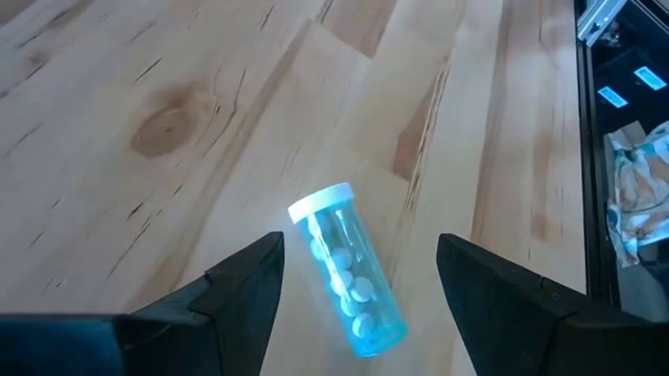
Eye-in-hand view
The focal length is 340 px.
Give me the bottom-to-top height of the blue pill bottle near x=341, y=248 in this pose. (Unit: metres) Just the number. 0.023
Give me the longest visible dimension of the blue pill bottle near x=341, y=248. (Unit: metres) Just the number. 0.063
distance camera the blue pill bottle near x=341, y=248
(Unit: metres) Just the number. 0.131
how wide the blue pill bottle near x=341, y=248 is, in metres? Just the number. 0.022
